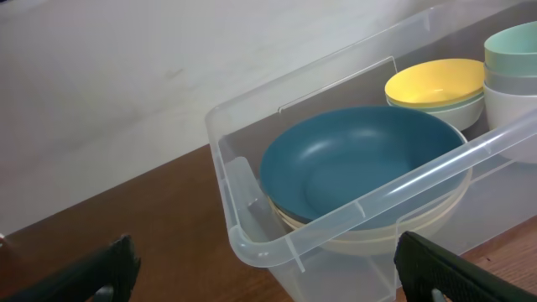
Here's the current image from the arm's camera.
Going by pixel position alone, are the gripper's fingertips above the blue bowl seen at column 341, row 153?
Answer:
No.
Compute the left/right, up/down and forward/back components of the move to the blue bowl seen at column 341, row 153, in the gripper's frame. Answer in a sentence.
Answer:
Shift 96mm right, 90mm down and 253mm forward.
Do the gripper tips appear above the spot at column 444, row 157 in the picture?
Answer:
No.
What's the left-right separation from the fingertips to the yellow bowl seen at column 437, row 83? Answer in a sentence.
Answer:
That's 249mm right.
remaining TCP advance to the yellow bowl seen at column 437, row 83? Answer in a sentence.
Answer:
It's 334mm.
